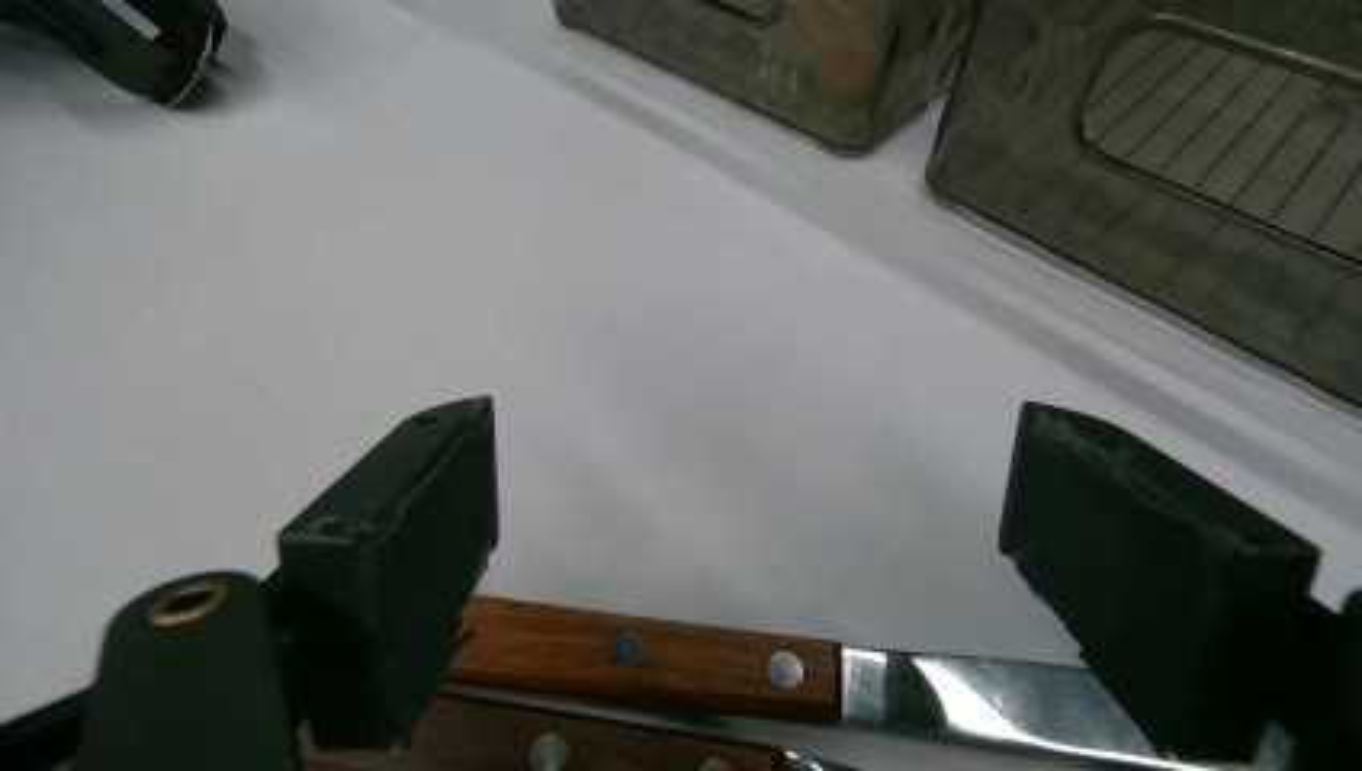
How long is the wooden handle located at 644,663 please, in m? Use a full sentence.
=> Physically, the wooden handle located at 644,663 is about 0.063 m in length.
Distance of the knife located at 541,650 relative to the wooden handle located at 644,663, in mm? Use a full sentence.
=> The segment joining the wooden handle located at 644,663 and the knife located at 541,650 has a length of 18 mm.
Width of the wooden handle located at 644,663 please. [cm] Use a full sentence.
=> The true width of the wooden handle located at 644,663 is 1.4 cm.
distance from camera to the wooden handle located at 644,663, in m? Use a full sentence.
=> The wooden handle located at 644,663 has a depth from the camera of 0.118 m.
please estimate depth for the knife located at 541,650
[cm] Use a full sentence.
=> From the viewpoint of this photo, the knife located at 541,650 is 11.9 cm away.
